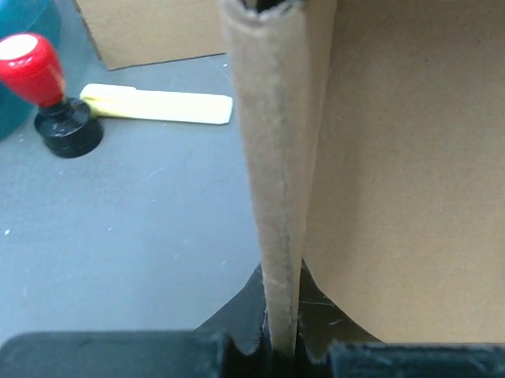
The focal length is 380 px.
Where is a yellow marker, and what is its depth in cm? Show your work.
Position in the image: (107, 100)
Edges: (154, 120), (157, 90)
Span in pixels = sqrt((157 - 154)^2 + (120 - 90)^2) = 30 px
Actual span: about 2.3 cm
Distance = focal length * actual span / span in pixels = 380 * 2.3 / 30 = 29.1 cm
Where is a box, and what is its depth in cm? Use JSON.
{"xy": [143, 21], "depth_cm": 29.8}
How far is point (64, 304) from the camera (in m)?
0.21
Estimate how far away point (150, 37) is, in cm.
30.9
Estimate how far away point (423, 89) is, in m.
0.11
